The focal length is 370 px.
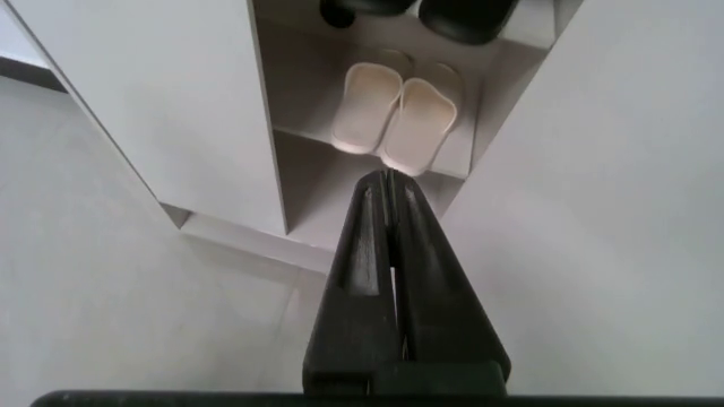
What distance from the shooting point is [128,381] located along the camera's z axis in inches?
22.18

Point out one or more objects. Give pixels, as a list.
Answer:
- white slippers (396, 110)
